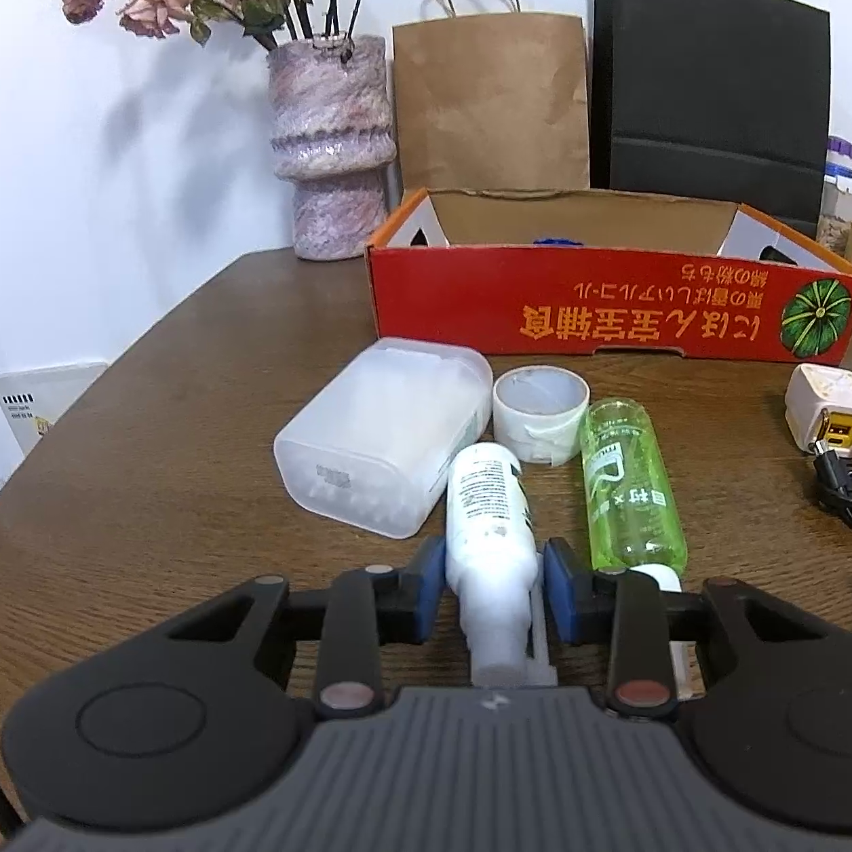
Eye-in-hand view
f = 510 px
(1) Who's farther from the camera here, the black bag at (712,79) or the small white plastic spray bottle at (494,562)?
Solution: black bag
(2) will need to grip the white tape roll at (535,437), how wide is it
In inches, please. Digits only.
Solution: 1.5
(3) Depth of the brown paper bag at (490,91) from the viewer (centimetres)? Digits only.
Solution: 44.2
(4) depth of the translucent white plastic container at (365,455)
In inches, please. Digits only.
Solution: 6.9
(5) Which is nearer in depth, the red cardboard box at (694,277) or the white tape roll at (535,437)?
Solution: white tape roll
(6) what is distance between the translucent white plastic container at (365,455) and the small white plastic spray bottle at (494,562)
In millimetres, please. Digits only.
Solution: 70
